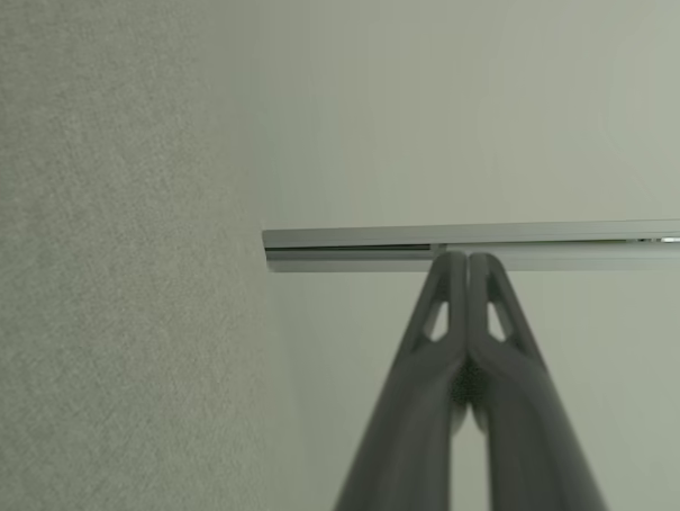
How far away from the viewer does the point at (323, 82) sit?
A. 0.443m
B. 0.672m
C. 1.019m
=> B
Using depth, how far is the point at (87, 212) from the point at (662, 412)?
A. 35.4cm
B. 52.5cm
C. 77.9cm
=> C
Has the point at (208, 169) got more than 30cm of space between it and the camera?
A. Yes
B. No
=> A
